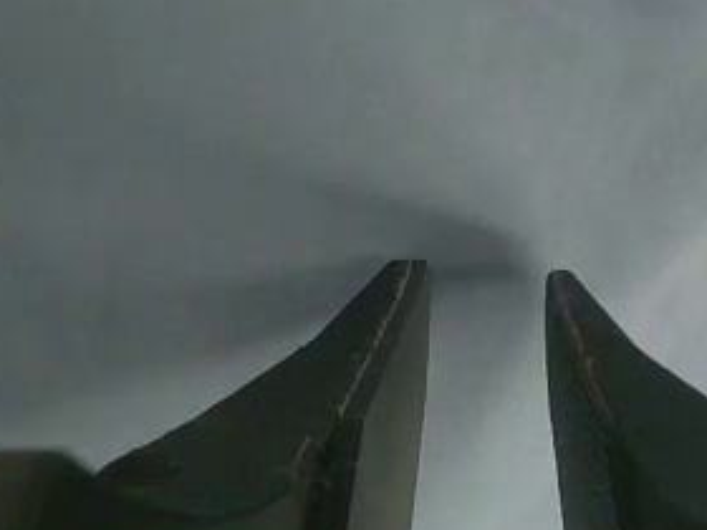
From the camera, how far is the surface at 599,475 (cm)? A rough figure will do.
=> 7 cm
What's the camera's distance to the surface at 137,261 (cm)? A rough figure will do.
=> 15 cm
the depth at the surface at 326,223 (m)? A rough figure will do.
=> 0.16 m
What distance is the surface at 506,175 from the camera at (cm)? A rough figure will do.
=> 16 cm
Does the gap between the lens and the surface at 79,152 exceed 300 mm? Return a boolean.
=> false
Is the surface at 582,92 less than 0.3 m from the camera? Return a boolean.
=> true
